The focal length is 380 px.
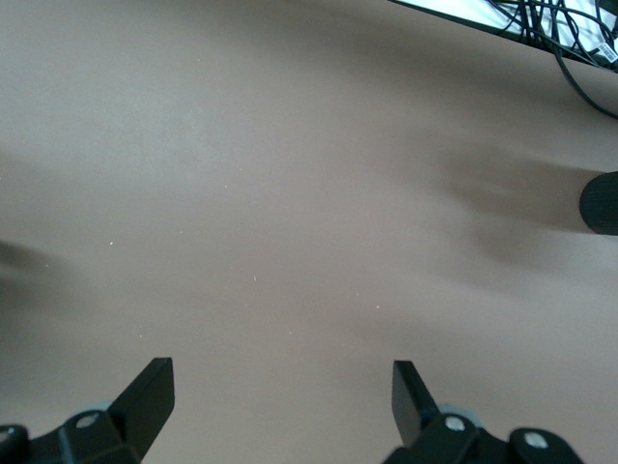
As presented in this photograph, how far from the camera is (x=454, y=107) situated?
0.555m

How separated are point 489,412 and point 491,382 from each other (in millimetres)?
49

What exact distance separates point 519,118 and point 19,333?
0.820 m

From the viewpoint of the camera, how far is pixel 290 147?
1.813 ft

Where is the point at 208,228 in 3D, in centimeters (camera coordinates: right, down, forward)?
(-15.4, -0.7, 55.6)

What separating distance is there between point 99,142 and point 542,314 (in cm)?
71.9

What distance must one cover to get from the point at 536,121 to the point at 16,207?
787 mm

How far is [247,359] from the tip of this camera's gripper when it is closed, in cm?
43.5

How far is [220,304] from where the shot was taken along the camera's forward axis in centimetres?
56.3

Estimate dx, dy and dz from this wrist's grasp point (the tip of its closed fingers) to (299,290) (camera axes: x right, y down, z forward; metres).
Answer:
(-0.007, 0.026, 0.401)

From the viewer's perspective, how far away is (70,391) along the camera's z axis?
0.565 metres

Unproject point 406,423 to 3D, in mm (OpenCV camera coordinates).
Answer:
(32, 65, 127)

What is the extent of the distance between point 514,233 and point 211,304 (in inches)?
18.57

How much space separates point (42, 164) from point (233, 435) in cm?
49.8

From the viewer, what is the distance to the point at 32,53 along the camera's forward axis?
1.763ft

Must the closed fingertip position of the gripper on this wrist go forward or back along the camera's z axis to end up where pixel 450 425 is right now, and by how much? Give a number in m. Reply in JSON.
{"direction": "back", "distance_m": 0.061}

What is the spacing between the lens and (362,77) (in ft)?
1.803

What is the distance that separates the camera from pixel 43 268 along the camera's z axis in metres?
0.554

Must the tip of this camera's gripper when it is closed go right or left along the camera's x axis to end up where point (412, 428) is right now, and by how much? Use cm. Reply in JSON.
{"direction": "right", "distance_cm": 4.3}

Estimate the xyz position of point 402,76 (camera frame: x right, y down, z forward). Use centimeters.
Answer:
(13.4, -23.2, 55.1)

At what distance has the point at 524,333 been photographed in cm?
57.6

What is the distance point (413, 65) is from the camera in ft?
1.805
